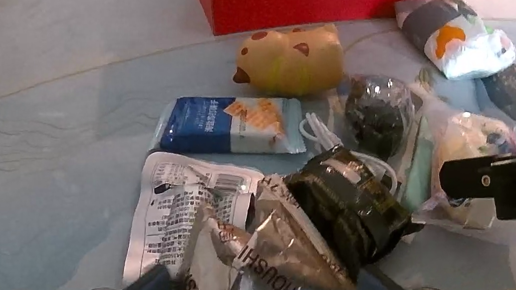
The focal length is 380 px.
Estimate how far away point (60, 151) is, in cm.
23.5
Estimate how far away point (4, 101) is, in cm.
27.4
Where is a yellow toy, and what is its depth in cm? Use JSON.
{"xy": [294, 64], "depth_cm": 23.3}
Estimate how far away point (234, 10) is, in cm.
30.8
